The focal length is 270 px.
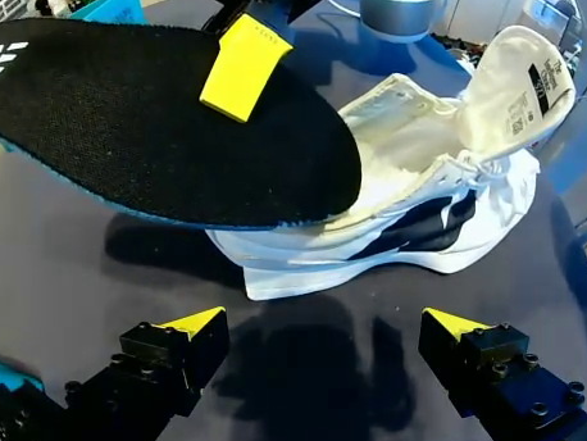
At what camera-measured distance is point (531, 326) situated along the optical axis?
16.2 centimetres

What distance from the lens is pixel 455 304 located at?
0.598 ft

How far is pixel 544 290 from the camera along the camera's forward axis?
17.5cm

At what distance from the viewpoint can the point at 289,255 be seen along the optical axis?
0.478ft

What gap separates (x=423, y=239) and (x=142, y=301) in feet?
0.72

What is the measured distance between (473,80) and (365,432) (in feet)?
0.81

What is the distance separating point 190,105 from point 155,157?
25 mm

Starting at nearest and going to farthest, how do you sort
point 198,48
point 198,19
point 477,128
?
point 198,48 < point 477,128 < point 198,19

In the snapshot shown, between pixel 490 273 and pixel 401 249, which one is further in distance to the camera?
pixel 490 273

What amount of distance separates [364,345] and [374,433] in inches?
2.80

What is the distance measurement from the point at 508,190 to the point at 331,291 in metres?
0.15

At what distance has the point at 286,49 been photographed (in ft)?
0.32

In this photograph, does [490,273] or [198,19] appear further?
[198,19]

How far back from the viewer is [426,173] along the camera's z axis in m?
0.11

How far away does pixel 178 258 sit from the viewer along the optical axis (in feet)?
0.69

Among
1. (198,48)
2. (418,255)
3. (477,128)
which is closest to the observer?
(198,48)

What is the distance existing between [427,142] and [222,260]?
18.0 cm

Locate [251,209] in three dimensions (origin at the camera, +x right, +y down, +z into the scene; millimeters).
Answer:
(-14, -4, 92)

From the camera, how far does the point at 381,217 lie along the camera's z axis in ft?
0.41

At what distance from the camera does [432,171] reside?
0.363 feet

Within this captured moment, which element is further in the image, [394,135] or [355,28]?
[355,28]

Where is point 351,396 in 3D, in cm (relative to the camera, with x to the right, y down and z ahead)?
(3.7, 12.4, 15.8)

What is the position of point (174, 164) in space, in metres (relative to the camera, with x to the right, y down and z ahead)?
(-0.037, -0.017, 0.078)
